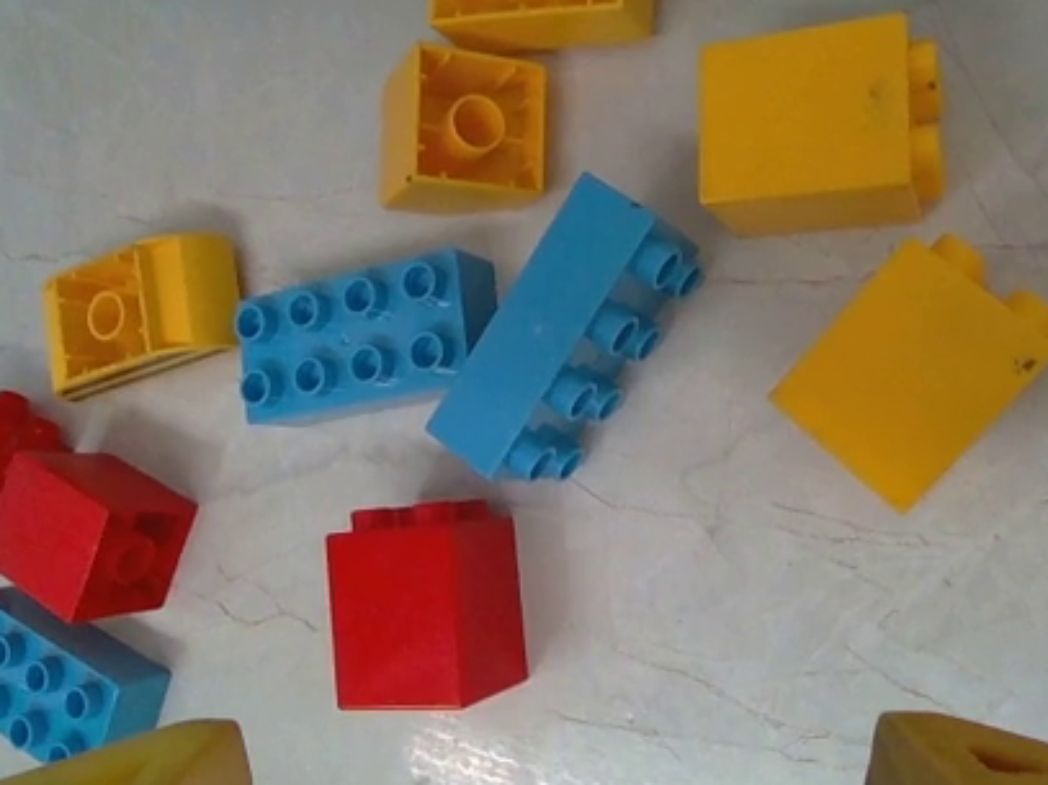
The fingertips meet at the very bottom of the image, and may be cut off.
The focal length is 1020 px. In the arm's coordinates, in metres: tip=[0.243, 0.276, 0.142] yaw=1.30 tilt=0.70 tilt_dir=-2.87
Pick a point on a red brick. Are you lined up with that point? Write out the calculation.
Red brick: at (426, 600)
Where the gripper would land if it went straight down: (800, 627)
Offset right in the image ≈ -0.072 m
Offset up in the image ≈ 0.007 m
Image right, in the arm's axes = (cos(yaw), sin(yaw)) = (cos(1.30), sin(1.30)) = (0.267, 0.964)
Image up, in the arm's axes = (-sin(yaw), cos(yaw)) = (-0.964, 0.267)
Move = offset right × image right + offset up × image up = -0.072 × (0.267, 0.964) + 0.007 × (-0.964, 0.267) = (-0.026, -0.068) m
New position = tip + move = (0.243, 0.276) + (-0.026, -0.068) = (0.217, 0.208) m
Length of the move = √((-0.026)² + (-0.068)²) = 0.073 m
Lined up (within 0.02 m)? 0.073 ≥ 0.02, so no
